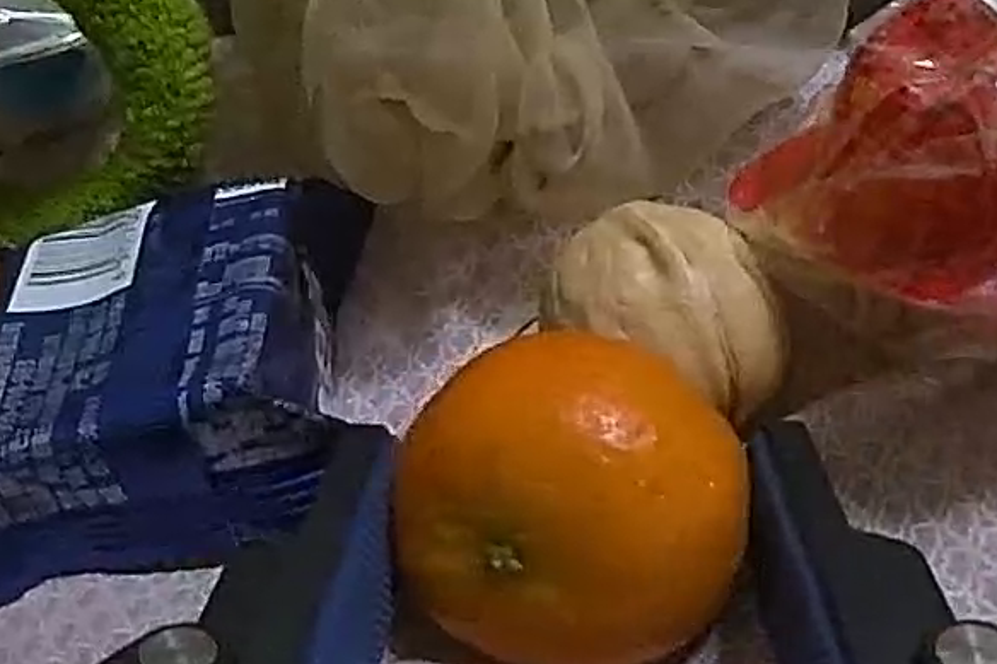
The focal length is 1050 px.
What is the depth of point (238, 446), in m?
0.12
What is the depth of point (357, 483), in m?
0.10
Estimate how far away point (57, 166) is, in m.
0.17
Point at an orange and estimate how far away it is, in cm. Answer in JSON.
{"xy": [567, 494], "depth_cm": 9.9}
